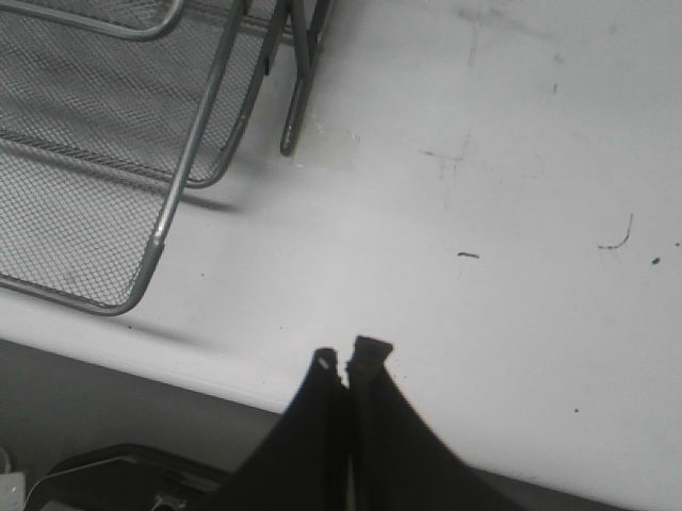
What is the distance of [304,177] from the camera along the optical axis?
0.395 m

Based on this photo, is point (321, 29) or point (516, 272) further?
point (321, 29)

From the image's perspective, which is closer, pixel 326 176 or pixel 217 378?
pixel 217 378

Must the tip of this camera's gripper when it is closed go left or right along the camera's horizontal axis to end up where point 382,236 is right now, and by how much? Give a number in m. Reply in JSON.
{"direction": "right", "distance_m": 0.029}

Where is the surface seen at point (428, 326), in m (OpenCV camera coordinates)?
(0.063, 0.058, 0.364)

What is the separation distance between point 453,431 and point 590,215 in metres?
0.180

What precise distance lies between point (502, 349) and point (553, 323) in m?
0.040

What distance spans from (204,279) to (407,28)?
0.253 metres

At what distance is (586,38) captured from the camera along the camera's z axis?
1.347 feet

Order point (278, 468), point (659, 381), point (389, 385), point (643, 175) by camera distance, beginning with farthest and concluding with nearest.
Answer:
point (643, 175) > point (659, 381) > point (389, 385) > point (278, 468)

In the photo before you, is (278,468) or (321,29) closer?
(278,468)

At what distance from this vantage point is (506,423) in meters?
0.347

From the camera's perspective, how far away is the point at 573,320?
1.178ft

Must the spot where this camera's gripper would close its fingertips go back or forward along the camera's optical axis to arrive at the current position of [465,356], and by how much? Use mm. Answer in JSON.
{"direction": "forward", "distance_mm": 241}

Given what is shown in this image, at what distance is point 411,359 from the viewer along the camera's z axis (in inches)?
14.17

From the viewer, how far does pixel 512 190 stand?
385mm

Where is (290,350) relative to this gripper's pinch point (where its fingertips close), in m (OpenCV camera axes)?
(-0.036, 0.043, 0.249)

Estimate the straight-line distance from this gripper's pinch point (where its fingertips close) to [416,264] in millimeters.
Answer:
265

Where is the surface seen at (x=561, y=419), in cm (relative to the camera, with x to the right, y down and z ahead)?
(14.6, 11.5, 34.5)

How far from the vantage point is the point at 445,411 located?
0.350 metres

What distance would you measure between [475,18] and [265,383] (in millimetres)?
323

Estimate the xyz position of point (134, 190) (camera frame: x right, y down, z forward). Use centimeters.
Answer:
(-15.1, -4.0, 39.1)

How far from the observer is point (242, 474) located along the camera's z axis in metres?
0.068

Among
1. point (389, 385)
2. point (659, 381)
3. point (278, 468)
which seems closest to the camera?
point (278, 468)

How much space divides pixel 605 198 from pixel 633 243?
0.036 metres

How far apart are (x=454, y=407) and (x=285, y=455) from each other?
301mm

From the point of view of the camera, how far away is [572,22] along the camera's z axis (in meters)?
0.414
